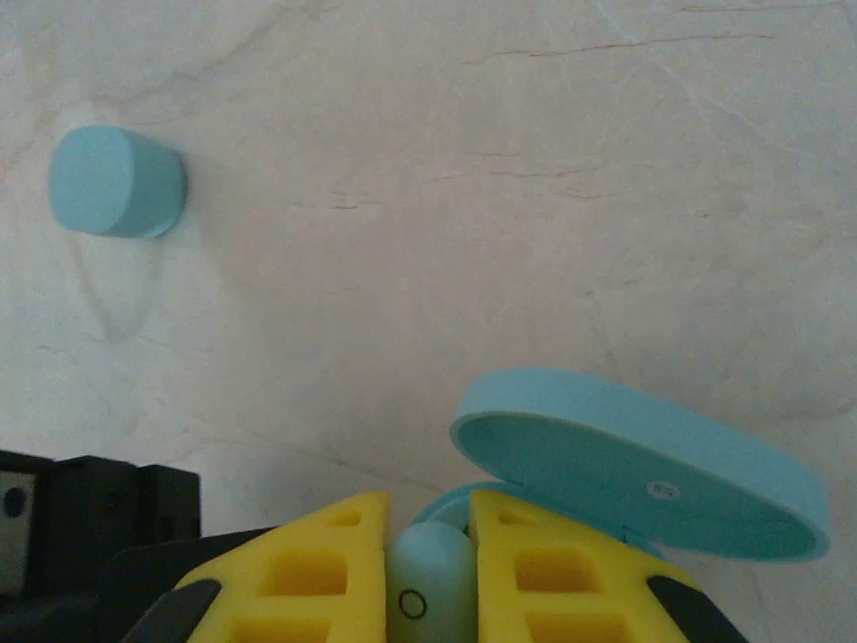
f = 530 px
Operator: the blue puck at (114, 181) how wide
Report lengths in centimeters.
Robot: about 3.9 centimeters
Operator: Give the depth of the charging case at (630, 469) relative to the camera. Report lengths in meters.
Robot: about 0.084 meters
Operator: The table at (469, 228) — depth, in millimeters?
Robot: about 145 millimeters
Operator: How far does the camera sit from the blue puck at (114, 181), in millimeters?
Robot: about 187 millimeters
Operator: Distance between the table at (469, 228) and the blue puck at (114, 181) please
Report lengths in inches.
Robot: about 5.2 inches
